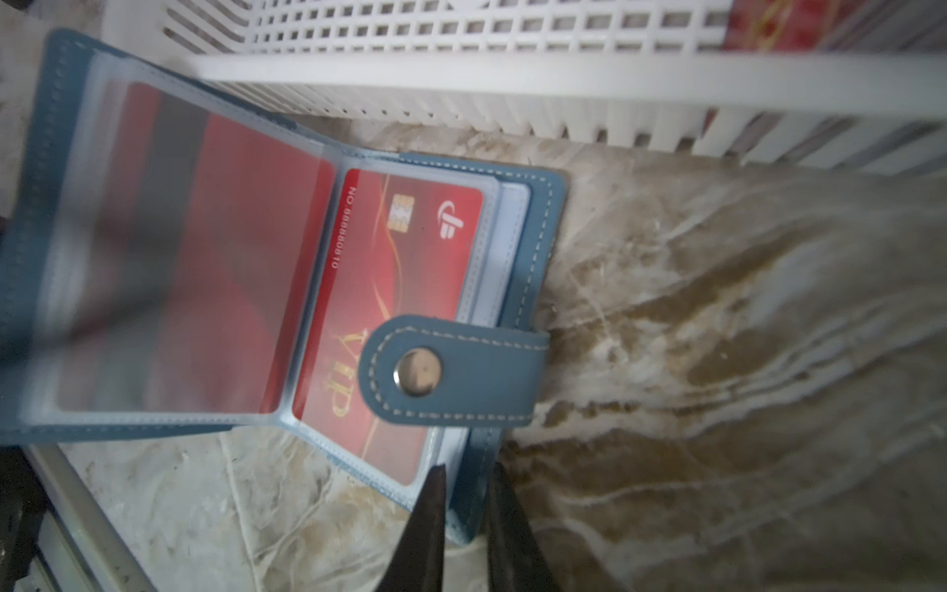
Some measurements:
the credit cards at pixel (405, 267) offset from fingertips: 1.8 centimetres left, then 4.8 centimetres up, then 3.5 centimetres forward
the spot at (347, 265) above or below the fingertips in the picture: above
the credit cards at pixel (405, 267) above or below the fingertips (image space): above
